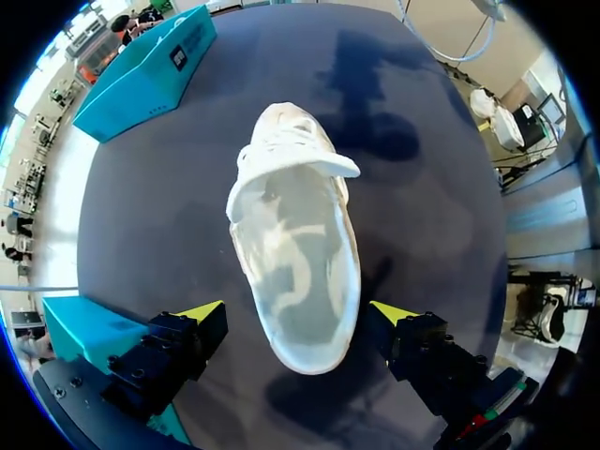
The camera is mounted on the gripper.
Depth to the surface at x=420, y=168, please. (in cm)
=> 24
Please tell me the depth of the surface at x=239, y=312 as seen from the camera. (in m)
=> 0.23
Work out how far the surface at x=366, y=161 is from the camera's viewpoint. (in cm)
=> 25
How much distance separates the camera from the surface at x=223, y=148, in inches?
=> 10
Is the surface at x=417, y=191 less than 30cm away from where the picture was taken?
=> Yep.
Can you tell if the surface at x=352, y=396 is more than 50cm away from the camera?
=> Nope.
